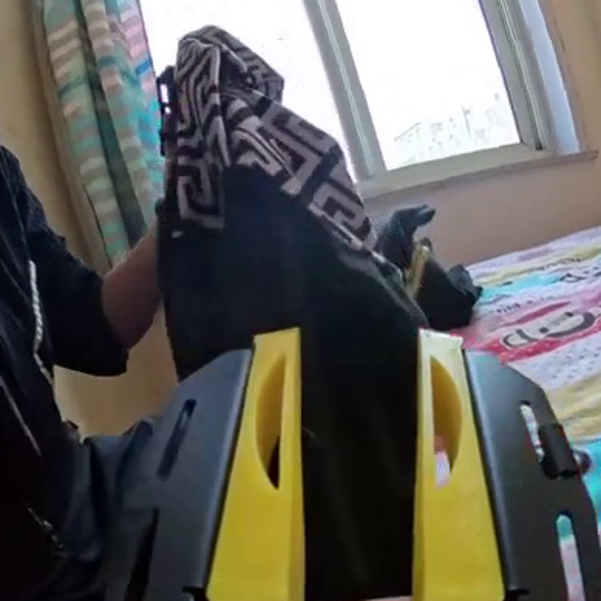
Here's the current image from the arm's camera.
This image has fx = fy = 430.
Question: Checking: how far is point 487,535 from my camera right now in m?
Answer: 0.06 meters

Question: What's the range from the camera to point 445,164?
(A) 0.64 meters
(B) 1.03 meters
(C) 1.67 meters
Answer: C

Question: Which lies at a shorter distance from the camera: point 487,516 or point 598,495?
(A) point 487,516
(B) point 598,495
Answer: A

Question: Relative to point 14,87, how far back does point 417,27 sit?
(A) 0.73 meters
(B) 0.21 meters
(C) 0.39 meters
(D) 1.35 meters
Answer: C

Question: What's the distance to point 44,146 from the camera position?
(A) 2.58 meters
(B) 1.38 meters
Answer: B

